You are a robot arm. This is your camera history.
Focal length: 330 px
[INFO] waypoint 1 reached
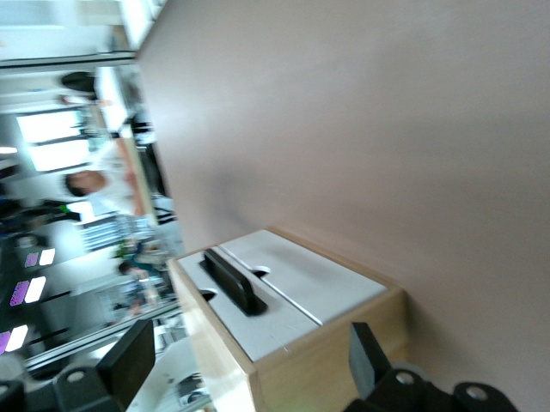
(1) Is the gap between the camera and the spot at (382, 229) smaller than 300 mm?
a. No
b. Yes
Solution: a
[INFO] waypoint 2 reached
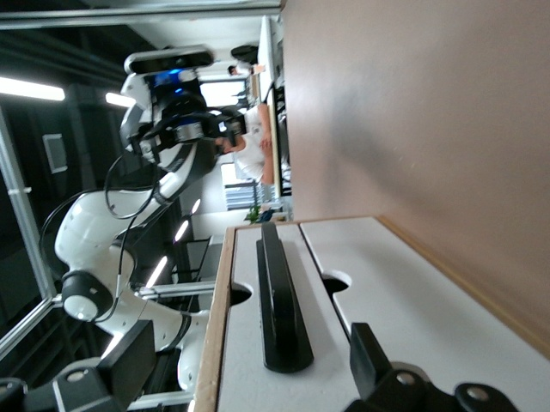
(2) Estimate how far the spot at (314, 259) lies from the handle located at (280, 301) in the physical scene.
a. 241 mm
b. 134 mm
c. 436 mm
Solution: b
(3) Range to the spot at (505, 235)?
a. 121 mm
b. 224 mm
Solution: b
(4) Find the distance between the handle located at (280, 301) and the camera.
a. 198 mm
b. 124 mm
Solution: a
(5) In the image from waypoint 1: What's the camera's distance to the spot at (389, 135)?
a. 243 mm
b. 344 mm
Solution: b
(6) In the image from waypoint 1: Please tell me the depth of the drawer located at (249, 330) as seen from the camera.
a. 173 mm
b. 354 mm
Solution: b
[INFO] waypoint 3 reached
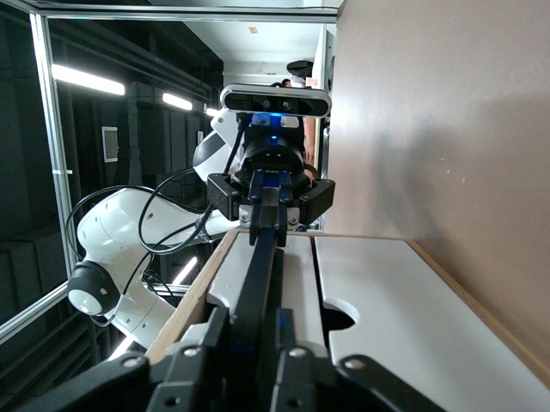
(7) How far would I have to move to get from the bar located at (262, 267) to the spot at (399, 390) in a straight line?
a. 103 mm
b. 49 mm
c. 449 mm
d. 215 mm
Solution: a
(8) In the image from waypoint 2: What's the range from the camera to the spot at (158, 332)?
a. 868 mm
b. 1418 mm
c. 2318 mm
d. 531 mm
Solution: a
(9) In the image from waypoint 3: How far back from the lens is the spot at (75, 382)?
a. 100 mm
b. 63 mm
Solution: a
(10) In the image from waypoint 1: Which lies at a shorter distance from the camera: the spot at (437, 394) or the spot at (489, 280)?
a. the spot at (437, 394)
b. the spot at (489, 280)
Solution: a
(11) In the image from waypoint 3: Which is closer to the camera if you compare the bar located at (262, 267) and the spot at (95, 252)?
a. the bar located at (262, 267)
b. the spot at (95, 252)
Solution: a
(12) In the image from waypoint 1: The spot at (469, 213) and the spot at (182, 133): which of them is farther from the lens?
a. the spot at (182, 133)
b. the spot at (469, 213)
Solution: a
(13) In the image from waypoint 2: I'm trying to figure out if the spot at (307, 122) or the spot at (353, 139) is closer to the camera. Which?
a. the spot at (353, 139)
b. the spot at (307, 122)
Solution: a
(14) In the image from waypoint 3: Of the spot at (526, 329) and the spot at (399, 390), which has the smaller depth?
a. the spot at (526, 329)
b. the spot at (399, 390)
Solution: b
